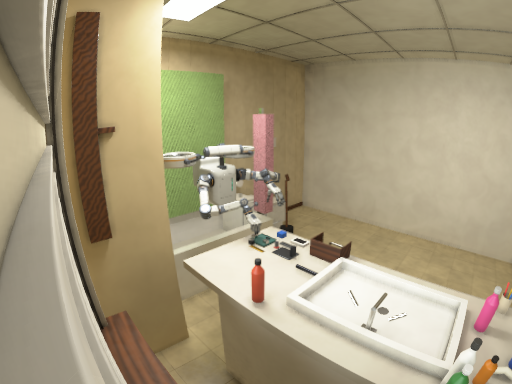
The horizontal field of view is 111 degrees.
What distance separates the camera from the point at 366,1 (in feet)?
5.35

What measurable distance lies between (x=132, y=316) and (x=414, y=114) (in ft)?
13.39

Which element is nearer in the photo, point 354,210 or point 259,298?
point 259,298

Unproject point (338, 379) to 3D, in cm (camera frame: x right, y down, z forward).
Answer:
(33.1, 75.3, 83.7)

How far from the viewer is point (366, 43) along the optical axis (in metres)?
2.77

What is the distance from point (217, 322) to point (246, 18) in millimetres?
2862

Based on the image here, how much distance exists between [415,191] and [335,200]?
1.48 metres

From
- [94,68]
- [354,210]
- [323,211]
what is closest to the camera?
[94,68]

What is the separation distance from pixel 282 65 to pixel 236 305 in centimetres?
393.4

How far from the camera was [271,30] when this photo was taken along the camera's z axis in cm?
259.6

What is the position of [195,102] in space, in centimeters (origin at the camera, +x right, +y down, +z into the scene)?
(-70.4, -104.2, 289.7)

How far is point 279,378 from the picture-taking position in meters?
1.12

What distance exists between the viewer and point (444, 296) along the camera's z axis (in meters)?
0.96

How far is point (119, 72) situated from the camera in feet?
3.88

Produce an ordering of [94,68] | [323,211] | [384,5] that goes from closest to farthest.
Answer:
1. [94,68]
2. [384,5]
3. [323,211]

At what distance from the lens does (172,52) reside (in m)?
2.73

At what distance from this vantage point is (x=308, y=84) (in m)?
4.47

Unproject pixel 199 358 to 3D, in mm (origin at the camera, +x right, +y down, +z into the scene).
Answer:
(-422, 1242, 1668)

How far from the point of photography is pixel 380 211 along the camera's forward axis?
3.96 metres

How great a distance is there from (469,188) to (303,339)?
11.288 feet

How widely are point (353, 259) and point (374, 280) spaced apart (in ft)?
0.82

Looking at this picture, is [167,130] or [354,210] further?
[354,210]

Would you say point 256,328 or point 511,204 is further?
point 511,204
